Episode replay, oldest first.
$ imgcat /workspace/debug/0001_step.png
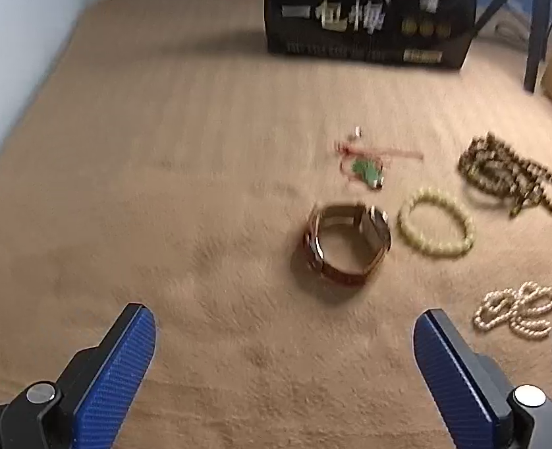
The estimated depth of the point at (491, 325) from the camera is 23.9 cm.
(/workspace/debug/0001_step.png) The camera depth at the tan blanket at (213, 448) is 20.2 cm.
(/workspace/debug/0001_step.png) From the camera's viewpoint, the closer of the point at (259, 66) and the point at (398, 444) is the point at (398, 444).
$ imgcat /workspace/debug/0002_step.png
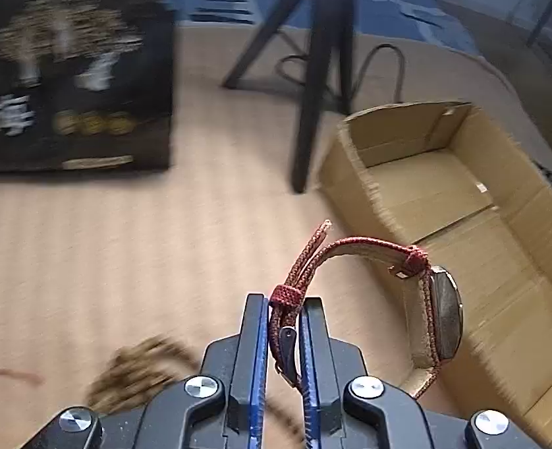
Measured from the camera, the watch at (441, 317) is 10.5 cm away.
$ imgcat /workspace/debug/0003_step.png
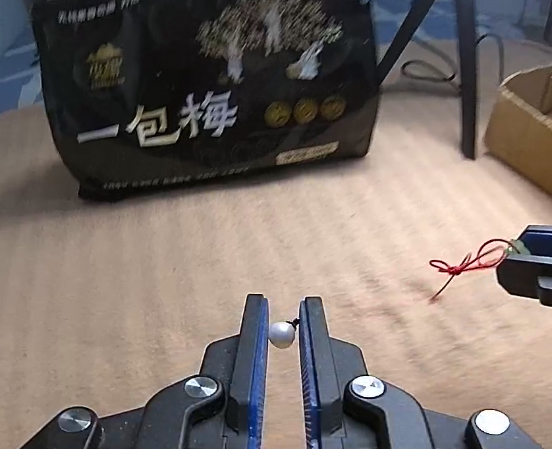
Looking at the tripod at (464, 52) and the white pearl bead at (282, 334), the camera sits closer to the white pearl bead.
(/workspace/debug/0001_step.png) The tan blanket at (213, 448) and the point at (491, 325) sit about 19.1 cm from each other.
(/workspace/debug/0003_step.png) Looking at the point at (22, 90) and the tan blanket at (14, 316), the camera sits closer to the tan blanket at (14, 316).
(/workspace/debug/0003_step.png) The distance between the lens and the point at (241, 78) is 26.2 cm.
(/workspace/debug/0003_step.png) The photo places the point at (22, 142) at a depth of 34.3 cm.
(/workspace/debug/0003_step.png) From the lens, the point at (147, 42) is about 23.5 cm away.
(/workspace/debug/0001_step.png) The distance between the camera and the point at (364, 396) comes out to 21.9 cm.
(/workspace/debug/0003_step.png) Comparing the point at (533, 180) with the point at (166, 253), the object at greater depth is the point at (533, 180).
